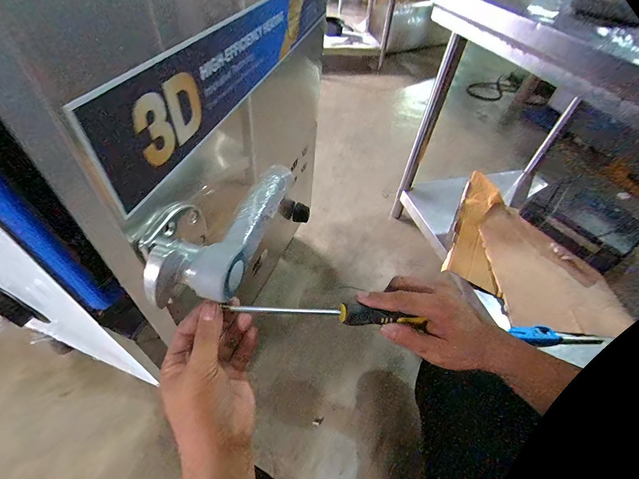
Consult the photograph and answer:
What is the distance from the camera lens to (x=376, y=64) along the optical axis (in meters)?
2.470

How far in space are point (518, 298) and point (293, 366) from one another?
696 mm

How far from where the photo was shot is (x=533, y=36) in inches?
23.41

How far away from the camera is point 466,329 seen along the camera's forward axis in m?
0.307

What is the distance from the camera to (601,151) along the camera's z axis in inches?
43.71

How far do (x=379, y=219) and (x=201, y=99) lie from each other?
1032mm

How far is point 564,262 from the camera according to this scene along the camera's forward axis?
3.144 feet

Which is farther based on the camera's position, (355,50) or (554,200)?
(355,50)

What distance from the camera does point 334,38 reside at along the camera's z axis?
2439mm

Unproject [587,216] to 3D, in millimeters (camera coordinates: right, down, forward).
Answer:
(886, -77, 1004)

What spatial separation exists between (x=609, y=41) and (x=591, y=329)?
2.571 ft

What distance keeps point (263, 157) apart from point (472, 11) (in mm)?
892

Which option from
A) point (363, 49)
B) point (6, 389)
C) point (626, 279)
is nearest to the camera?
point (6, 389)

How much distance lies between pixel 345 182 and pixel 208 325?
1.164 metres

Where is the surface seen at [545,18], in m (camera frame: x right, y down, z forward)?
(0.387, -0.379, 0.519)

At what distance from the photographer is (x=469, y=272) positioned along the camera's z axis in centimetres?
88.6

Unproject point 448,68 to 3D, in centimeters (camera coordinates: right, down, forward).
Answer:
(35.8, -47.3, 84.0)

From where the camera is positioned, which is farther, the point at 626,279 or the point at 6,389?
the point at 626,279

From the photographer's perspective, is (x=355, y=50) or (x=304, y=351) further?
(x=355, y=50)

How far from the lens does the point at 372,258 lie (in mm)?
1122

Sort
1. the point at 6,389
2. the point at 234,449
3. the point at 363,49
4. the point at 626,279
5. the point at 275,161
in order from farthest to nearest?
the point at 363,49 > the point at 275,161 > the point at 626,279 > the point at 6,389 > the point at 234,449

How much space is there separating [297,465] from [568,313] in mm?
873

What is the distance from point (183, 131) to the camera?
0.801ft
